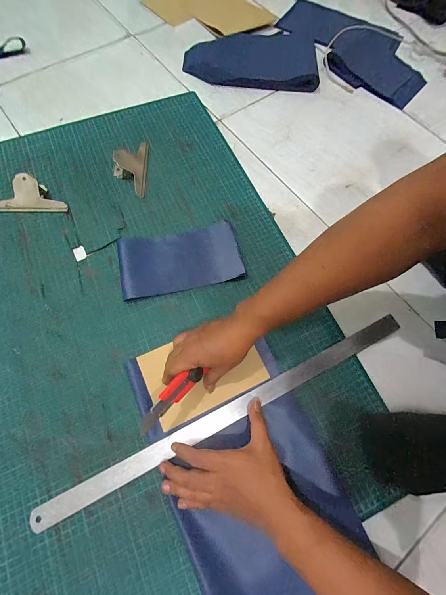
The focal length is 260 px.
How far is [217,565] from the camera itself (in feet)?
1.122

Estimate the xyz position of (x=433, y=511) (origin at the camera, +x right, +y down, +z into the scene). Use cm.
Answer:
(28.7, 29.2, 36.8)

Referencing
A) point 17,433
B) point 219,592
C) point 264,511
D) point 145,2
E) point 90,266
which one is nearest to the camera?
point 264,511

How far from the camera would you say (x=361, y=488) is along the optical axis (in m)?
0.383

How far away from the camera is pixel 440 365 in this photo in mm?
446

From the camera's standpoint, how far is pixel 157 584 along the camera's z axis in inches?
13.20

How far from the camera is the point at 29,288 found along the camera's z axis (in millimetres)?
442

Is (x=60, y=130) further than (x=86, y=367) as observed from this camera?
Yes

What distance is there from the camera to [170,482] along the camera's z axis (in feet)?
1.147

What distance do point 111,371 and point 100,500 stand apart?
0.169 m

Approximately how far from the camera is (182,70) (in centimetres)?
64.0

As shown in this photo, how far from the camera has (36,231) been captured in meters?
0.474

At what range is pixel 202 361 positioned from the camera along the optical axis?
349 millimetres

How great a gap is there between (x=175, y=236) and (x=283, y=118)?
401 millimetres

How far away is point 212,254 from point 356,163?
15.88 inches

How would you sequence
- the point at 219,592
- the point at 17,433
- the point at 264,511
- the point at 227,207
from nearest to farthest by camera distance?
the point at 264,511, the point at 219,592, the point at 17,433, the point at 227,207

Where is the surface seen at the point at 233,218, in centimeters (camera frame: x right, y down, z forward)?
(2.0, -15.7, 51.0)

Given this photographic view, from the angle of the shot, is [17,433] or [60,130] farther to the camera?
[60,130]

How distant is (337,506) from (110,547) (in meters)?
0.312

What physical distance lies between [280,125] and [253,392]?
0.588 meters

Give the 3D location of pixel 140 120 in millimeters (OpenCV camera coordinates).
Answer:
(-184, -395, 563)

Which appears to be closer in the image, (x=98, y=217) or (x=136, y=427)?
(x=136, y=427)

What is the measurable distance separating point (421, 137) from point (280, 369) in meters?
0.650
